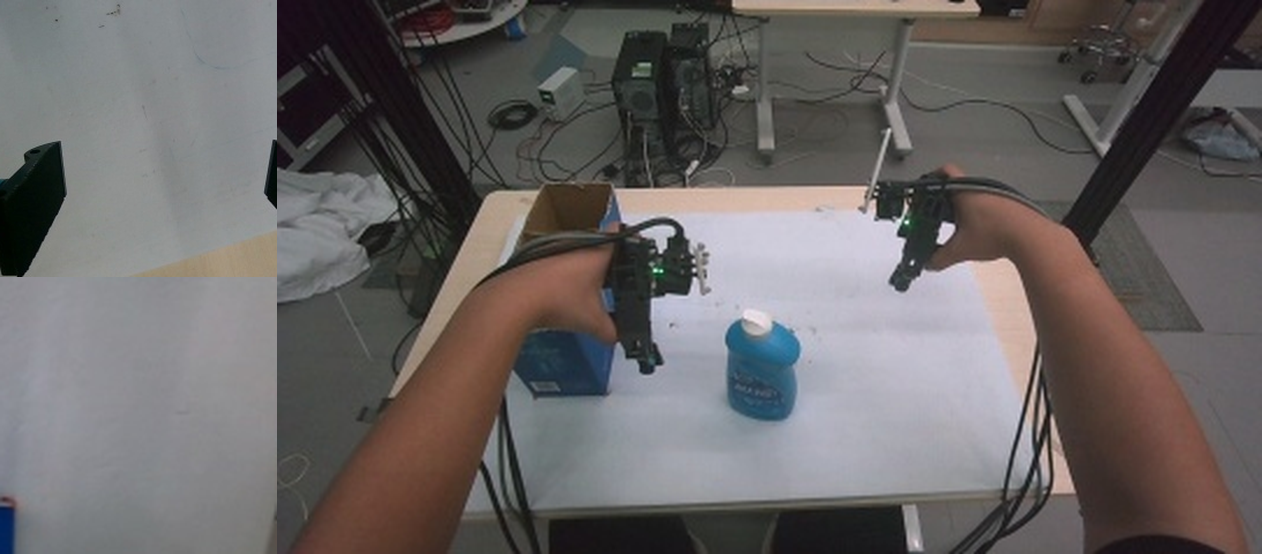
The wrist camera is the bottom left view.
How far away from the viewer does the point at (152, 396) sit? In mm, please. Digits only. 266
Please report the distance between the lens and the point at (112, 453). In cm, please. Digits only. 27.0
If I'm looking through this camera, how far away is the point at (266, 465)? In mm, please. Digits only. 292
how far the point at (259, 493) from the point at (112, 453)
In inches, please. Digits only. 3.3
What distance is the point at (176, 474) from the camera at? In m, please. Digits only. 0.282
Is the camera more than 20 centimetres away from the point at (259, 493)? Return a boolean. True
